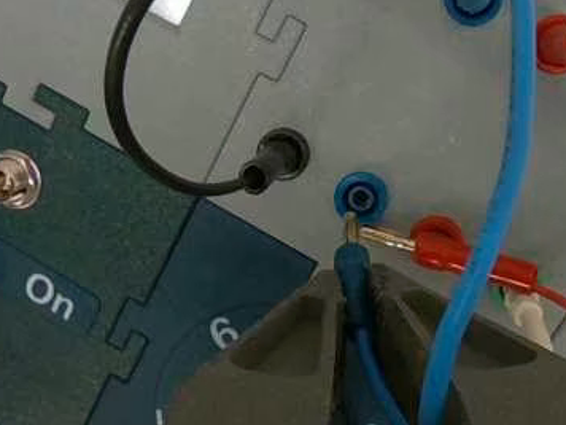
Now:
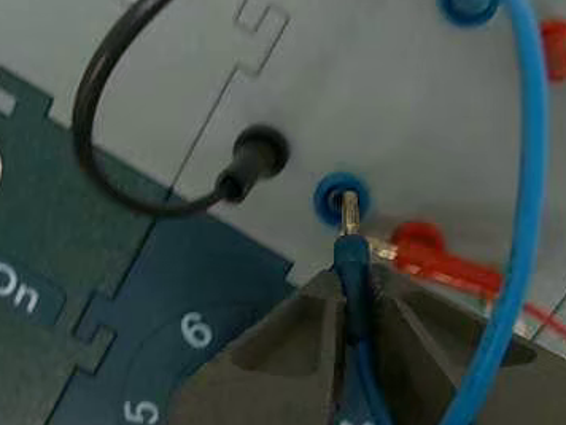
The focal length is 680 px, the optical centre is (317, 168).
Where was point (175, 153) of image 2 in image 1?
[204, 156]
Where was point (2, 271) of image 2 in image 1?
[40, 280]
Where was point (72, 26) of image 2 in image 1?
[106, 43]
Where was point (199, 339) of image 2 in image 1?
[227, 342]
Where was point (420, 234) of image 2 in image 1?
[438, 228]
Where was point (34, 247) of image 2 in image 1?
[71, 256]
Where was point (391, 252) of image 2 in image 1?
[408, 246]
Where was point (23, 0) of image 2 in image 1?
[61, 22]
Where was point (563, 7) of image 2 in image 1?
[562, 3]
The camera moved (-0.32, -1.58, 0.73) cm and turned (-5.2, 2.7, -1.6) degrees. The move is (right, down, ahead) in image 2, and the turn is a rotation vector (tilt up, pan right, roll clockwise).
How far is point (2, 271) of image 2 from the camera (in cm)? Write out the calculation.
In image 1: (40, 280)
Lens distortion: small
With the camera's turn undone = (40, 280) rotated by (5.2, -2.7, 1.6) degrees = (3, 211)
Parallax in y = 211 - 271 = -60 px
Pixels from centre = 211 - 168 = 43 px
Depth = (focal length * move down - pixels from centre * move ahead) / parallax = (680 * (-1.58) - 43 * 0.73) / (-60) = (-1074.4 - 31.39) / (-60) = -1105.79 / (-60) = 18.4 cm
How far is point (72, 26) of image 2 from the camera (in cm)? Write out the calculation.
In image 1: (106, 43)
Lens distortion: small
With the camera's turn undone = (106, 43) rotated by (5.2, -2.7, 1.6) degrees = (70, -31)
Parallax in y = -31 - 26 = -57 px
Pixels from centre = -31 - 168 = -199 px
Depth = (focal length * move down - pixels from centre * move ahead) / parallax = (680 * (-1.58) - (-199) * 0.73) / (-57) = (-1074.4 - (-145.27)) / (-57) = -929.13 / (-57) = 16.3 cm
